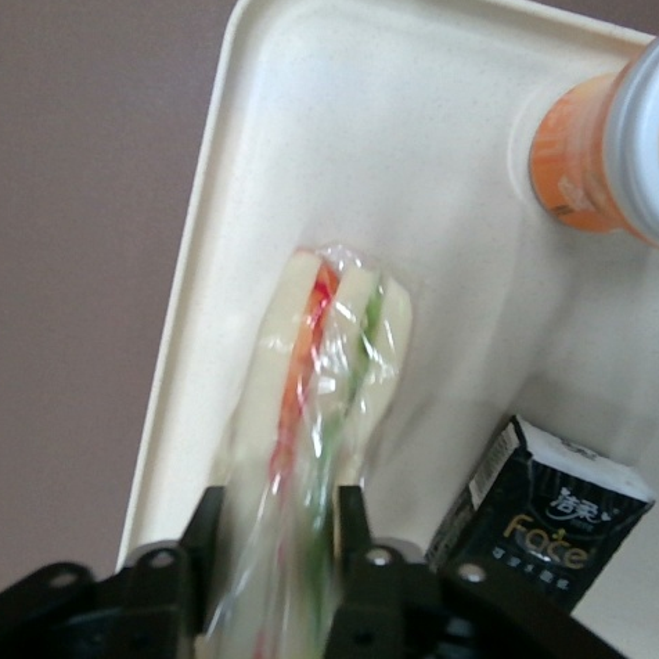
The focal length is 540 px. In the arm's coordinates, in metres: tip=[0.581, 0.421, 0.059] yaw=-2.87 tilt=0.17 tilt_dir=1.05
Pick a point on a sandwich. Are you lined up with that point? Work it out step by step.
Sandwich: at (321, 396)
Spot straight below the gripper: (286, 510)
Gap right in the picture ≈ 0.009 m
Gap up in the picture ≈ 0.034 m
Picture right, in the arm's axes = (cos(yaw), sin(yaw)) = (cos(-2.87), sin(-2.87)) = (-0.963, -0.268)
Picture up, in the arm's axes = (-sin(yaw), cos(yaw)) = (0.268, -0.963)
Move = gap right * picture right + gap up * picture up = 0.009 * (-0.963, -0.268) + 0.034 * (0.268, -0.963) = (0.000, -0.035) m
Target = tip + move = (0.581, 0.421) + (0.000, -0.035) = (0.581, 0.386) m
Length of the move = sqrt(0.000^2 + (-0.035)^2) = 0.035 m
Lined up (within 0.02 m)? 0.035 >= 0.02, so no
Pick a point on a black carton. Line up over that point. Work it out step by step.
Black carton: at (546, 510)
Spot straight below the gripper: (286, 510)
Gap right in the picture ≈ 0.085 m
Gap up in the picture ≈ -0.022 m
Picture right, in the arm's axes = (cos(yaw), sin(yaw)) = (cos(-2.87), sin(-2.87)) = (-0.963, -0.268)
Picture up, in the arm's axes = (-sin(yaw), cos(yaw)) = (0.268, -0.963)
Move = gap right * picture right + gap up * picture up = 0.085 * (-0.963, -0.268) + (-0.022) * (0.268, -0.963) = (-0.088, -0.002) m
Target = tip + move = (0.581, 0.421) + (-0.088, -0.002) = (0.493, 0.419) m
Length of the move = sqrt((-0.088)^2 + (-0.002)^2) = 0.088 m
Already lined up (within 0.02 m)? 0.088 >= 0.02, so no
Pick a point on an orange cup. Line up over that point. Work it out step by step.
Orange cup: at (647, 147)
Spot straight below the gripper: (286, 510)
Gap right in the picture ≈ 0.080 m
Gap up in the picture ≈ 0.097 m
Picture right, in the arm's axes = (cos(yaw), sin(yaw)) = (cos(-2.87), sin(-2.87)) = (-0.963, -0.268)
Picture up, in the arm's axes = (-sin(yaw), cos(yaw)) = (0.268, -0.963)
Move = gap right * picture right + gap up * picture up = 0.080 * (-0.963, -0.268) + 0.097 * (0.268, -0.963) = (-0.051, -0.115) m
Target = tip + move = (0.581, 0.421) + (-0.051, -0.115) = (0.530, 0.306) m
Length of the move = sqrt((-0.051)^2 + (-0.115)^2) = 0.126 m
Already lined up (within 0.02 m)? 0.126 >= 0.02, so no
